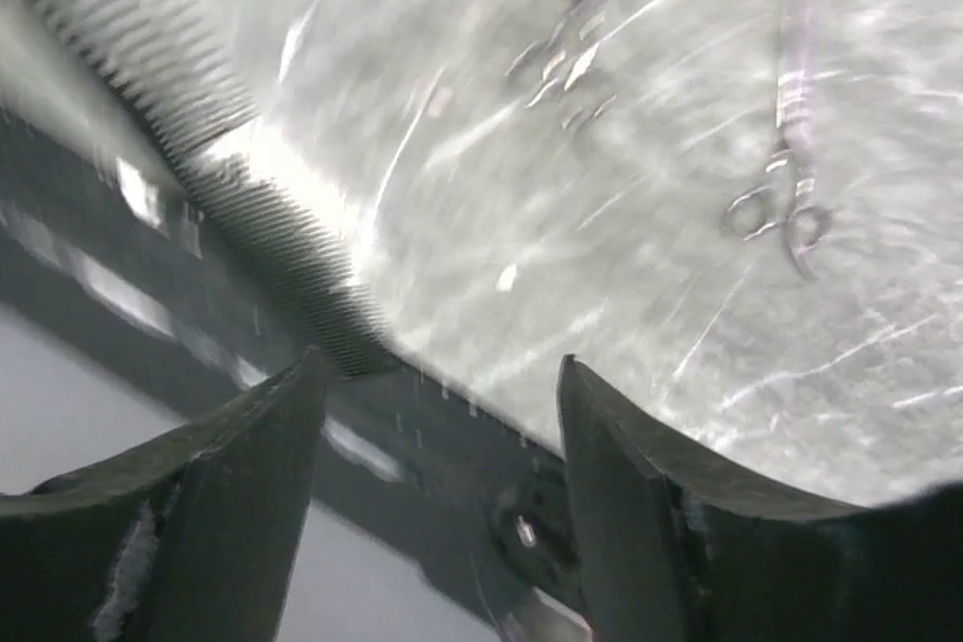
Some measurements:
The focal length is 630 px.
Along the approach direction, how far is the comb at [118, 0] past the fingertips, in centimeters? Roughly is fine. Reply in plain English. Ignoring sideways offset, the comb at [118, 0] is ahead of the fingertips along the gripper's pointing direction by 27 centimeters.
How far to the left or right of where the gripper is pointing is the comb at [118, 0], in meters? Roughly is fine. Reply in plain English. Taken left-right from the claw, the comb at [118, 0] is located 0.19 meters to the left.
